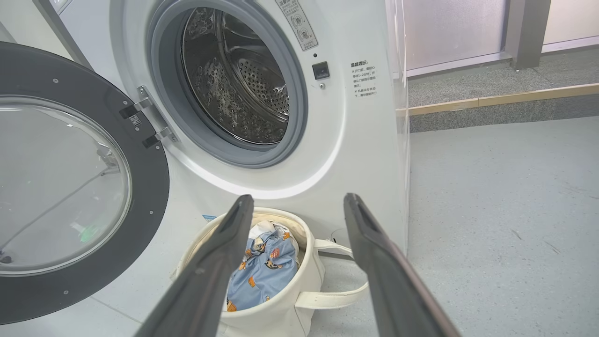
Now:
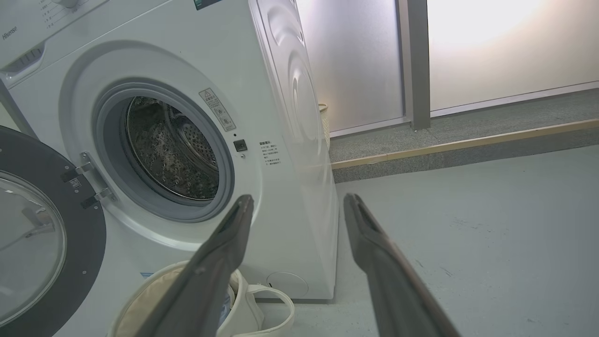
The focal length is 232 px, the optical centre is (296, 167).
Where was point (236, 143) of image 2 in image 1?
[315, 67]
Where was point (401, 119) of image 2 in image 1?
[498, 55]
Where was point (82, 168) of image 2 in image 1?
[140, 104]
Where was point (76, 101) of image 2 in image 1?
[125, 23]
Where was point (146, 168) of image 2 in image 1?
[204, 106]
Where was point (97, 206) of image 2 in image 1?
[158, 146]
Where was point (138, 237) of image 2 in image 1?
[200, 180]
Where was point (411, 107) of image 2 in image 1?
[516, 39]
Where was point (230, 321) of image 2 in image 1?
[303, 278]
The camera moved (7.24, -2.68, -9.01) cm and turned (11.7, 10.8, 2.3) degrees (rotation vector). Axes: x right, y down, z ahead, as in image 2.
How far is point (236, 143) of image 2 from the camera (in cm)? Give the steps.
In image 1: (315, 67)
Lens distortion: small
With the camera's turn undone = (315, 67) rotated by (-11.7, -10.8, -2.3) degrees = (268, 119)
Disparity in x = 268 − 236 = 32 px
Pixels from centre = 268 − 296 = -28 px
Depth = (focal length × move right − pixels from centre × move ahead) / disparity = (232 × 7.24 − (-28) × (-9.01)) / 32 = (1679.68 − 252.28) / 32 = 1427.4 / 32 = 44.6 cm
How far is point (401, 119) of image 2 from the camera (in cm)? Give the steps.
In image 1: (498, 55)
Lens distortion: too large to triangulate
Estimated depth ≈ 130.1 cm
